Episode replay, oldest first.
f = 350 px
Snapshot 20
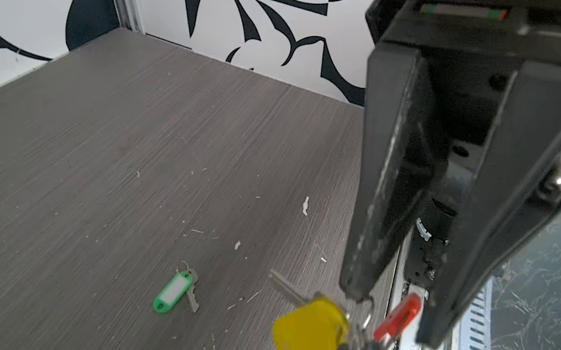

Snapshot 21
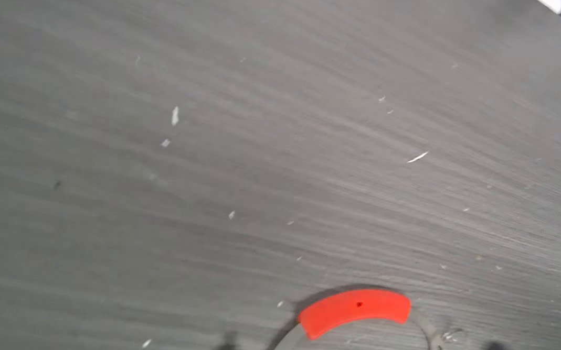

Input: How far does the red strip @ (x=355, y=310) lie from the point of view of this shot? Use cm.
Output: 22.8 centimeters
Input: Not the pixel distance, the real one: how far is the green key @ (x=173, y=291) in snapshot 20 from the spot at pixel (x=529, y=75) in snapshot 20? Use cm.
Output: 43.0 centimeters
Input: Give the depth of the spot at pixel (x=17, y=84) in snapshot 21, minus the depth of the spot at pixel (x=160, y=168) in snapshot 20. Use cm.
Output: -35.8 centimeters
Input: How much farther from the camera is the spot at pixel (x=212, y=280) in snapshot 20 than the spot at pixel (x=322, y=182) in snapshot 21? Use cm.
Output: 20.3 centimeters
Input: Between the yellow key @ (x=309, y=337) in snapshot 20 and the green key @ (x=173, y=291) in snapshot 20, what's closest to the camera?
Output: the yellow key
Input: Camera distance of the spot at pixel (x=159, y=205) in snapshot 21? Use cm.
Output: 22.1 centimeters
